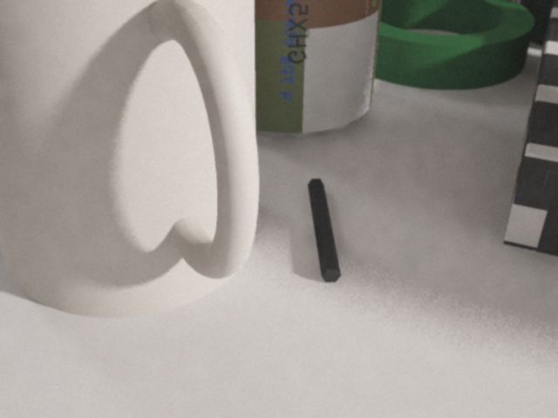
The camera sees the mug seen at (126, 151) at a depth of 17.9 cm.
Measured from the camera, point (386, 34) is 35.1 cm away.
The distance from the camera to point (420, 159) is 29.3 cm.
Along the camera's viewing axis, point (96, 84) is 16.8 cm out.
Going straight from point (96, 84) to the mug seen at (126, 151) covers 2.0 cm.
